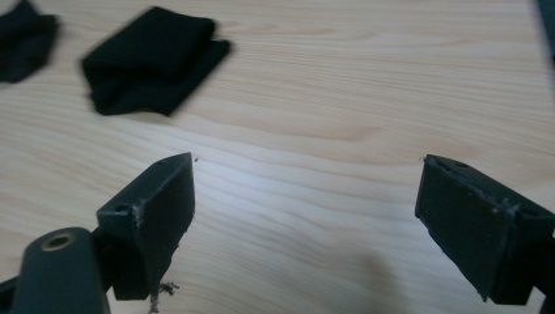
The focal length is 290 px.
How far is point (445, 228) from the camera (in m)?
0.081
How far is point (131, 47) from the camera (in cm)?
19.9
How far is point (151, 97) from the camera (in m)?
0.190
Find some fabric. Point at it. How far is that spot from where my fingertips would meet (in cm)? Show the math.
Where the fingertips would meet: at (299, 173), depth ≈ 11.2 cm
Fabric: at (145, 68), depth ≈ 19.1 cm
Ahead = object depth - fingertip depth = 19.1 - 11.2 = 7.9 cm
Right of the fingertips ≈ -9.7 cm
Down from the fingertips ≈ -6.6 cm
Total distance = √(ahead² + right² + down²) = √(7.9² + (-9.7)² + (-6.6)²) = 14.1 cm
